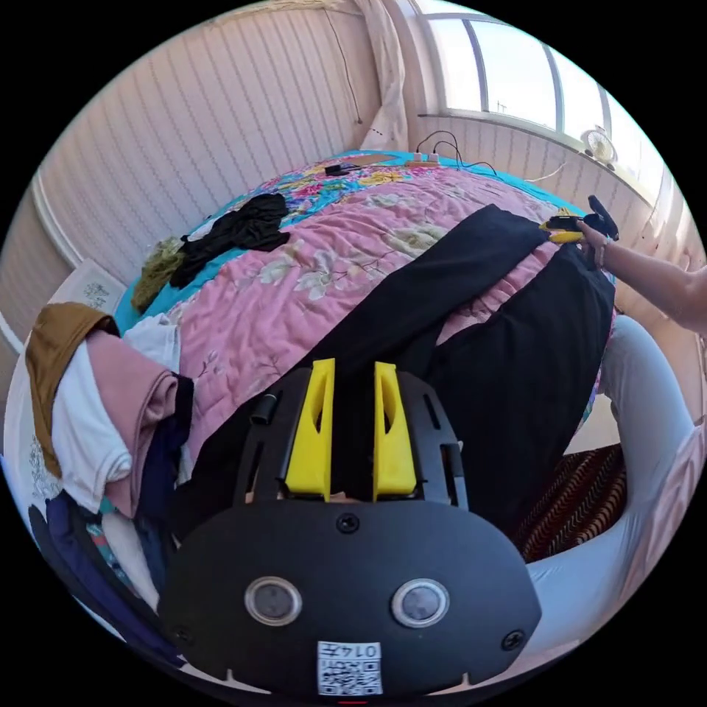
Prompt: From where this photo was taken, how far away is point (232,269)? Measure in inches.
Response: Depth: 20.0 in.

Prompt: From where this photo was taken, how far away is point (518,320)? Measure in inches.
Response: Depth: 11.2 in.

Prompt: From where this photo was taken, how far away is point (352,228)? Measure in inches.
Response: Depth: 19.3 in.

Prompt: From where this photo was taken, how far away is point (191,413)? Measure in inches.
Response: Depth: 12.6 in.

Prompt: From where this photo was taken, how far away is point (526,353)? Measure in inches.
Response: Depth: 10.1 in.

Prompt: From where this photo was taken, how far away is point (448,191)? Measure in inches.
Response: Depth: 21.8 in.

